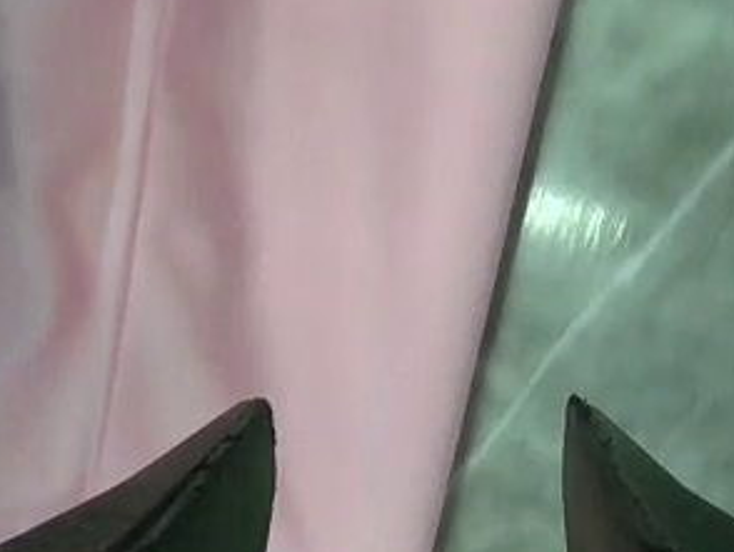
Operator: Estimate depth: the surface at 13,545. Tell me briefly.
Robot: The surface at 13,545 lies at roughly 93 mm from the camera.
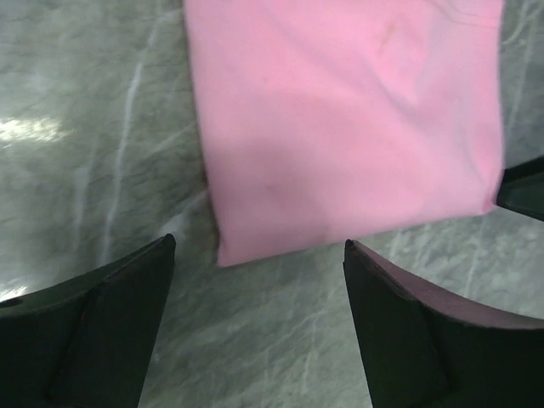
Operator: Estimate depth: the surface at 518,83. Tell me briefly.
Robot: The surface at 518,83 lies at roughly 290 mm from the camera.
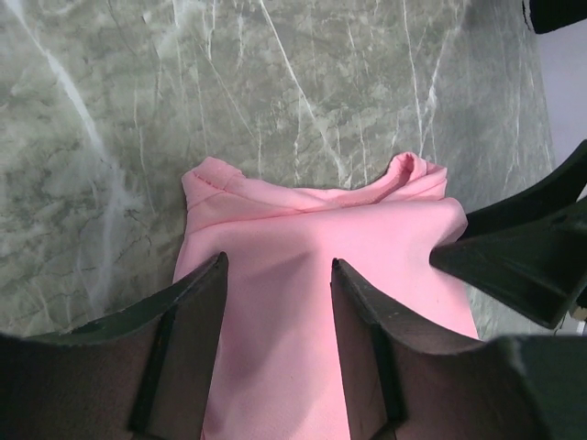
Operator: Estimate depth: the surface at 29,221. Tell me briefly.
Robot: The surface at 29,221 lies at roughly 116 mm from the camera.
